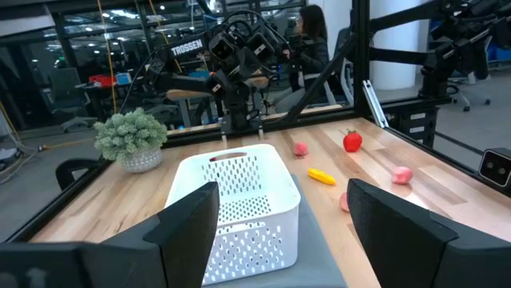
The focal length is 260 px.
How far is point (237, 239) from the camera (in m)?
0.258
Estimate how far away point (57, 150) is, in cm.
407.4
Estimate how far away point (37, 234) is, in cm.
43.0
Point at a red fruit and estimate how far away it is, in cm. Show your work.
Position in the image: (352, 142)
Edges: (352, 131), (352, 151)
Size in pixels = 151 - 131 = 20 px
Actual size ≈ 4.3 cm
Distance from the camera = focal length × actual size / size in pixels = 260 × 4.3 / 20 = 55.9 cm
